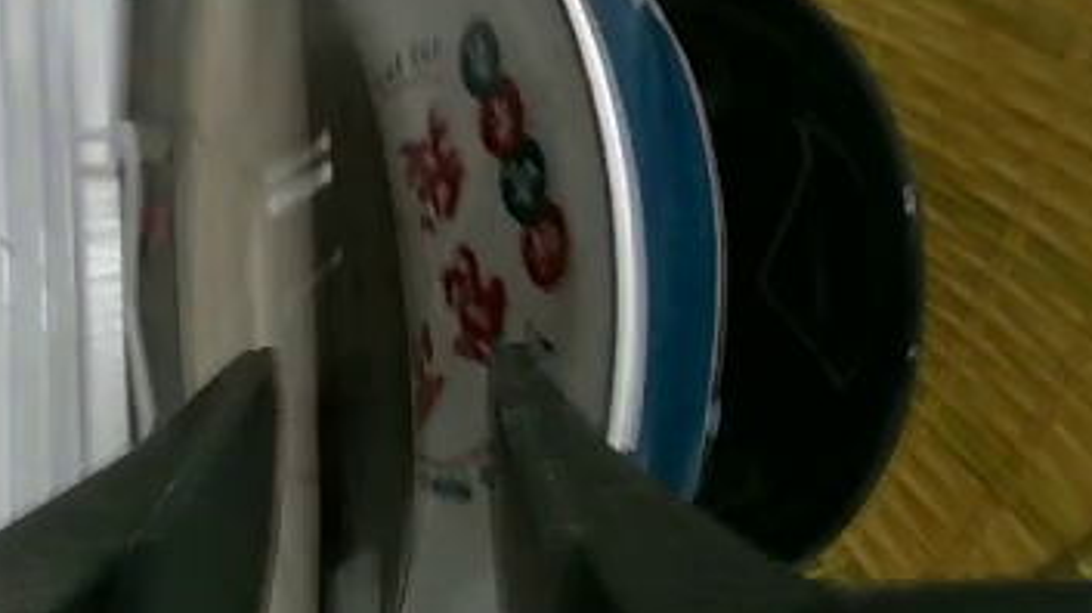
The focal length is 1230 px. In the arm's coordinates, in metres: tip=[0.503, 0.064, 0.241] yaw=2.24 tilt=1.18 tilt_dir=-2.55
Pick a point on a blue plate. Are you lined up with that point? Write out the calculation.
Blue plate: at (651, 69)
Spot straight below the gripper: (280, 503)
Error right in the picture: about 0.056 m
Error up in the picture: about 0.066 m
Picture right, in the arm's axes = (cos(yaw), sin(yaw)) = (cos(2.24), sin(2.24)) = (-0.620, 0.784)
Picture up, in the arm's axes = (-sin(yaw), cos(yaw)) = (-0.784, -0.620)
Move = error right * picture right + error up * picture up = 0.056 * (-0.620, 0.784) + 0.066 * (-0.784, -0.620) = (-0.086, 0.003) m
Target = tip + move = (0.503, 0.064) + (-0.086, 0.003) = (0.417, 0.067) m
Distance to move = sqrt((-0.086)^2 + 0.003^2) = 0.086 m
Lined up (within 0.02 m)? 0.086 >= 0.02, so no
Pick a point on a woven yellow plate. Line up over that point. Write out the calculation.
Woven yellow plate: at (1056, 91)
Spot straight below the gripper: (280, 503)
Error right in the picture: about 0.149 m
Error up in the picture: about 0.072 m
Picture right, in the arm's axes = (cos(yaw), sin(yaw)) = (cos(2.24), sin(2.24)) = (-0.620, 0.784)
Picture up, in the arm's axes = (-sin(yaw), cos(yaw)) = (-0.784, -0.620)
Move = error right * picture right + error up * picture up = 0.149 * (-0.620, 0.784) + 0.072 * (-0.784, -0.620) = (-0.149, 0.072) m
Target = tip + move = (0.503, 0.064) + (-0.149, 0.072) = (0.354, 0.136) m
Distance to move = sqrt((-0.149)^2 + 0.072^2) = 0.165 m
Lined up before moving (within 0.02 m)? 0.165 >= 0.02, so no
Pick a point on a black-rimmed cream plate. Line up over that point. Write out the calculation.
Black-rimmed cream plate: at (465, 13)
Spot straight below the gripper: (280, 503)
Error right in the picture: about 0.026 m
Error up in the picture: about 0.084 m
Picture right, in the arm's axes = (cos(yaw), sin(yaw)) = (cos(2.24), sin(2.24)) = (-0.620, 0.784)
Picture up, in the arm's axes = (-sin(yaw), cos(yaw)) = (-0.784, -0.620)
Move = error right * picture right + error up * picture up = 0.026 * (-0.620, 0.784) + 0.084 * (-0.784, -0.620) = (-0.082, -0.032) m
Target = tip + move = (0.503, 0.064) + (-0.082, -0.032) = (0.421, 0.032) m
Distance to move = sqrt((-0.082)^2 + (-0.032)^2) = 0.088 m
Lined up before moving (within 0.02 m)? 0.088 >= 0.02, so no
